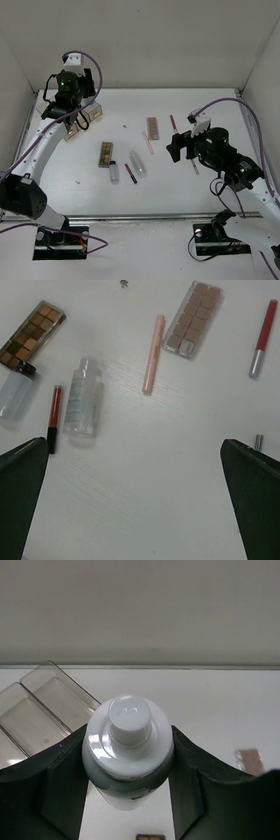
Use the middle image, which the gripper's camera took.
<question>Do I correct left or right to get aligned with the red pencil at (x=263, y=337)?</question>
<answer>right</answer>
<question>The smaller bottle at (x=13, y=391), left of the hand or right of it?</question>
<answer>left</answer>
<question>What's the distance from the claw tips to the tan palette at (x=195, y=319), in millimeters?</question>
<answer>352 millimeters</answer>
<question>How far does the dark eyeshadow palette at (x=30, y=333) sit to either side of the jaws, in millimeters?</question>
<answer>left: 170 millimeters</answer>
